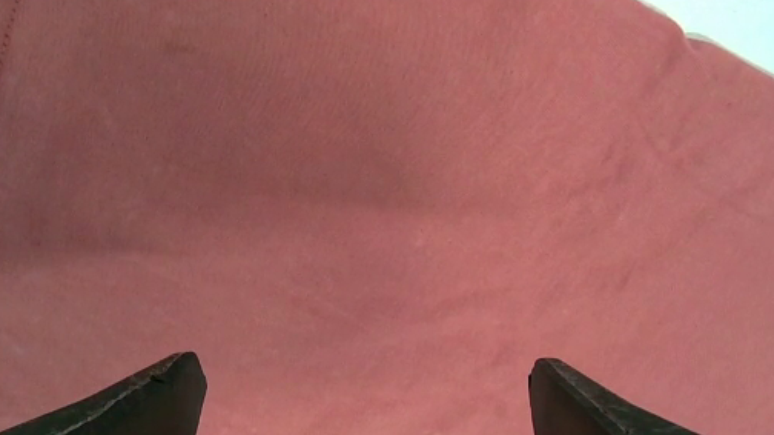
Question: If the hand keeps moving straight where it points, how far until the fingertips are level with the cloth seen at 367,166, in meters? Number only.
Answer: 0.066

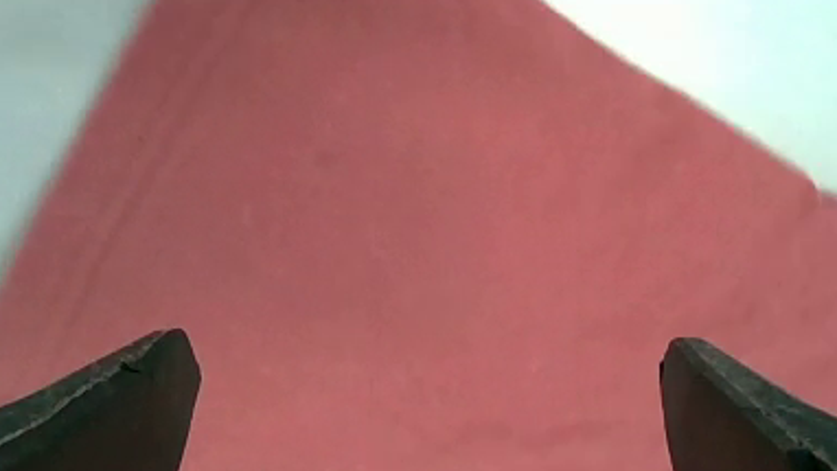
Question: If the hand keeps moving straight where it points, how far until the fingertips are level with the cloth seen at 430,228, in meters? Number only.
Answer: 0.078

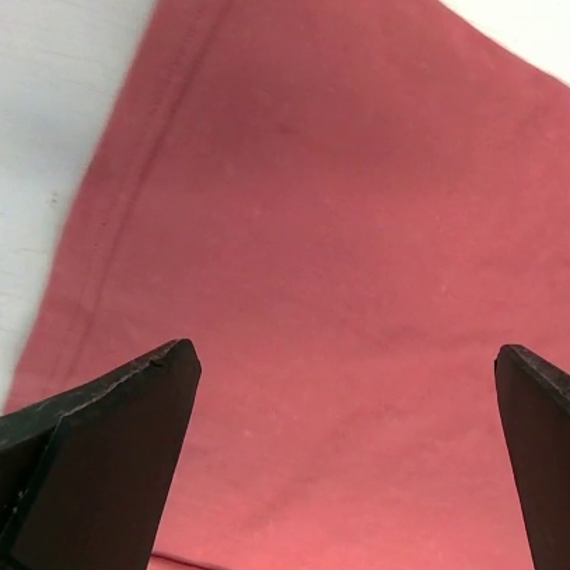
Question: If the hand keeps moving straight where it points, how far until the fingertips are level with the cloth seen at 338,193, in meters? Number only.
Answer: 0.084

